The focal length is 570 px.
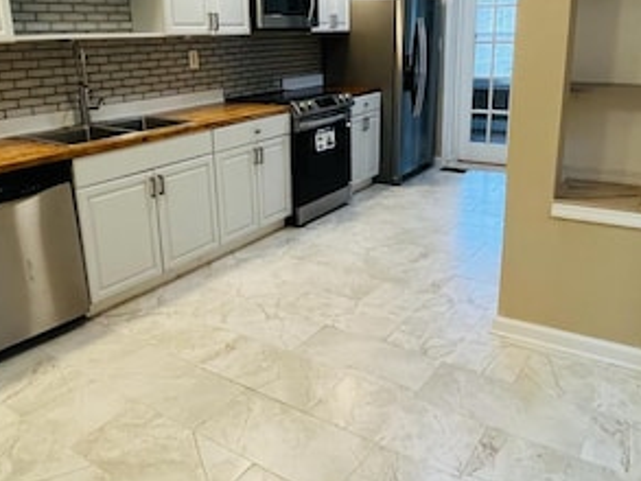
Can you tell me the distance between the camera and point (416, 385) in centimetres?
242

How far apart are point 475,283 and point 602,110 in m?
1.18

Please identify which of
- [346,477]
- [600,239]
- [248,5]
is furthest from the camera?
[248,5]

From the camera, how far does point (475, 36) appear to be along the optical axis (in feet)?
18.2

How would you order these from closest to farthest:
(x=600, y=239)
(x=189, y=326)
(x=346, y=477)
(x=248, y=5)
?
(x=346, y=477), (x=600, y=239), (x=189, y=326), (x=248, y=5)

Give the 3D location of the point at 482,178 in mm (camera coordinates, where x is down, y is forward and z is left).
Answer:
(-622, 5469, -1555)

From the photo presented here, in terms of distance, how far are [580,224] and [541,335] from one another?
56 centimetres

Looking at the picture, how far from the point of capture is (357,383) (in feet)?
8.02

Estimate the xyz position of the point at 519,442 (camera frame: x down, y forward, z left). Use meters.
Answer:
(0.70, 2.09, -0.70)

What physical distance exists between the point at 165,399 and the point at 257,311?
31.2 inches

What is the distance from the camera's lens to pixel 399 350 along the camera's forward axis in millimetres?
2660

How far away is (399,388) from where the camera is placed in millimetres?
2408

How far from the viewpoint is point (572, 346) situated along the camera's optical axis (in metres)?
2.60

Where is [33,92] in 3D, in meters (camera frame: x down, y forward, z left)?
(-0.82, 3.06, 1.58)

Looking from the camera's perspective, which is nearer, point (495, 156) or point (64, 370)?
point (64, 370)

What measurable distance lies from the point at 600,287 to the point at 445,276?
1037 mm

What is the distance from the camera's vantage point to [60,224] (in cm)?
269

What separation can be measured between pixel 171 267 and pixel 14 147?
107cm

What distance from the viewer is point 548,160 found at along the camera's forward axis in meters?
2.39

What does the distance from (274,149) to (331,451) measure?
7.65 feet

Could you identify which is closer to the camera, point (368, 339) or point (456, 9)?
point (368, 339)

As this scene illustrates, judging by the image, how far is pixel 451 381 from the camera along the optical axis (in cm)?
244

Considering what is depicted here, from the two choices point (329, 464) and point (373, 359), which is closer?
point (329, 464)
